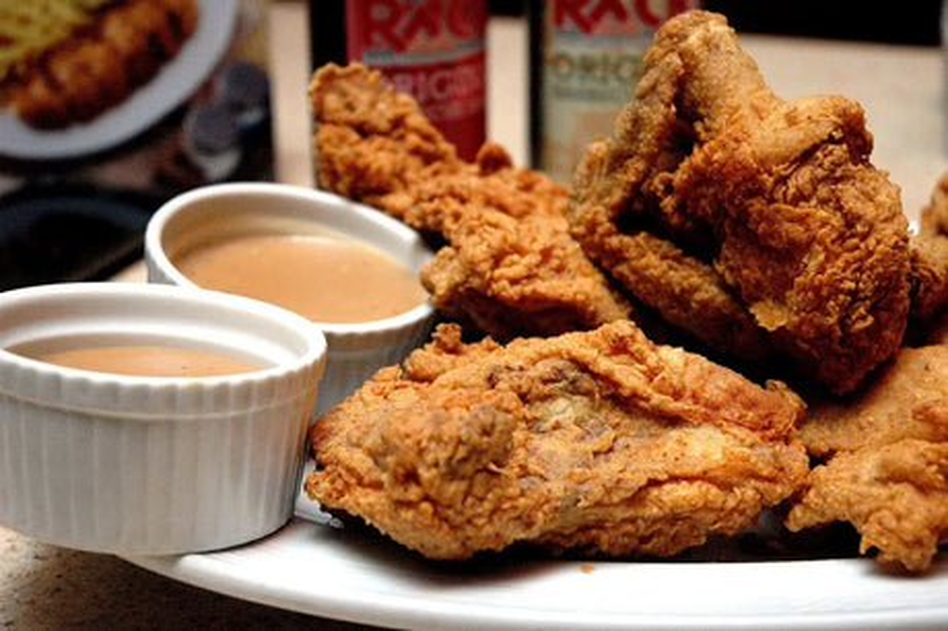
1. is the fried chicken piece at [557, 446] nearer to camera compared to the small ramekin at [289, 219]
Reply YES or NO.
YES
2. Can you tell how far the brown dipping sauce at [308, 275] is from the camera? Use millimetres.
548
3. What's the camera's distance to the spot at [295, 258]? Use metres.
0.556
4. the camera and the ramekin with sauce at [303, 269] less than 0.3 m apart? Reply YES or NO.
NO
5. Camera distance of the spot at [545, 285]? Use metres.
0.496
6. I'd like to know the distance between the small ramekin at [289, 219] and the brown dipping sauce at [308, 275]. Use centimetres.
2.8
